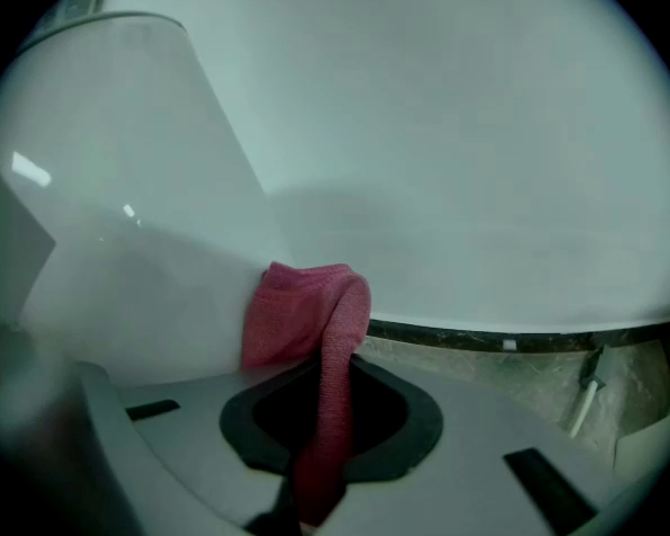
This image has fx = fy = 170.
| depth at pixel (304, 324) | 11 centimetres |
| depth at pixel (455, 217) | 19 centimetres |
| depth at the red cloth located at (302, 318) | 11 centimetres |
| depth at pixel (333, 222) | 28 centimetres |
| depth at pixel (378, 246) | 27 centimetres |
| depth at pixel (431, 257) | 24 centimetres |
